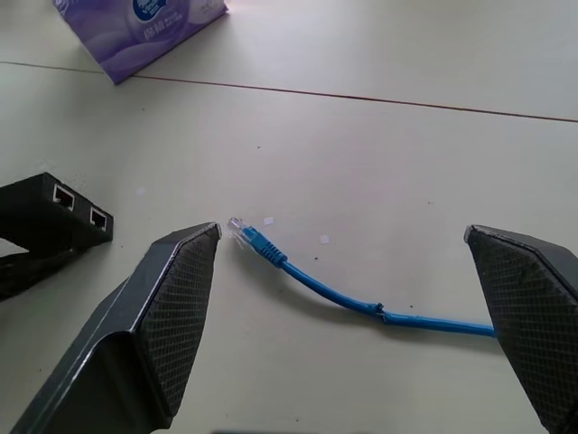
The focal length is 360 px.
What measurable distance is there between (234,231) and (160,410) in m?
0.143

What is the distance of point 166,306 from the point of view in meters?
0.067

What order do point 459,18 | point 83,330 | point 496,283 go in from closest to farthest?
point 83,330 → point 496,283 → point 459,18

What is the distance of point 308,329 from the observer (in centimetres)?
17.1

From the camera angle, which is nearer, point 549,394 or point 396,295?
point 549,394

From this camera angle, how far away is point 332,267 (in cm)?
18.4

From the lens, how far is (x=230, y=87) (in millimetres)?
271

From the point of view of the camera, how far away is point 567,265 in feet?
0.226

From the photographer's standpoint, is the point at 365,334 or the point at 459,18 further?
the point at 459,18

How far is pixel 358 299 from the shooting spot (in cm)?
17.3

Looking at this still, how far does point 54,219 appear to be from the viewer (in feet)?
0.624

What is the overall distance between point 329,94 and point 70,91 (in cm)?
21.8

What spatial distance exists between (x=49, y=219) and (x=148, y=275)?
157 millimetres

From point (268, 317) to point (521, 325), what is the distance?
0.120 metres

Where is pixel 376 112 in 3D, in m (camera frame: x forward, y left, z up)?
(0.236, -0.061, 0.069)

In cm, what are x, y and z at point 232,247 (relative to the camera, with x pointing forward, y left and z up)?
(20.1, 2.9, -1.7)

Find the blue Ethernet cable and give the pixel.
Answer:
(359, 306)

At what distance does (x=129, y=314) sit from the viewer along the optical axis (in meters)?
0.060
